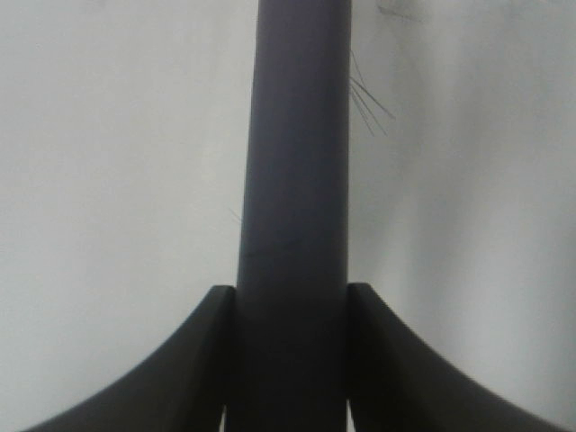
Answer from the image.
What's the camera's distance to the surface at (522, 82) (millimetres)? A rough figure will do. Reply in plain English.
Around 271 millimeters.
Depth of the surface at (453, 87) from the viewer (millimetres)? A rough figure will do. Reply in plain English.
It's 275 millimeters away.
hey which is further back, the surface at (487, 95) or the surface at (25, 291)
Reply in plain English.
The surface at (25, 291) lies farther out.
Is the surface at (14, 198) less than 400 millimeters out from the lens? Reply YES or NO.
YES
